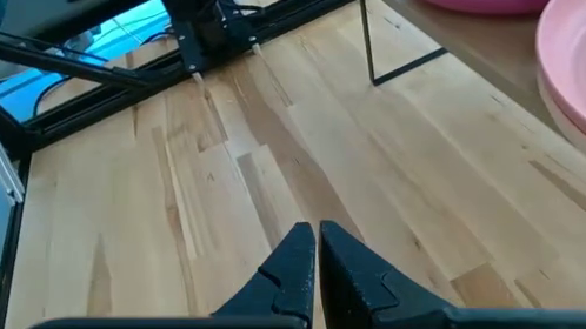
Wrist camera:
**Question:** Tell me how far into the scene the spot at (266, 106) sits, measured from the camera. In centimeters, please. Answer in a sentence.
**Answer:** The spot at (266, 106) lies at roughly 53.8 cm from the camera.

**Question:** How far is the spot at (242, 240) from where the picture was taken, in centimeters? Answer in a sentence.
**Answer:** The photo places the spot at (242, 240) at a depth of 40.8 cm.

**Question:** Estimate the distance that separates the spot at (242, 240) and the spot at (37, 262). In centimeters, please. Answer in a sentence.
**Answer:** A string stretched from the spot at (242, 240) to the spot at (37, 262) would measure 27.8 cm.

**Question:** Quick check: how far is the spot at (585, 229) from the spot at (314, 153), in centimeters? Answer in a sentence.
**Answer:** In the real scene, the spot at (585, 229) and the spot at (314, 153) are separated by 26.6 cm, point to point.

**Question:** Need to know how much deeper the spot at (37, 262) is than the spot at (585, 229). In centimeters, please. Answer in a sentence.
**Answer:** The additional distance from the camera to the spot at (37, 262), beyond the spot at (585, 229), is 13.6 cm.

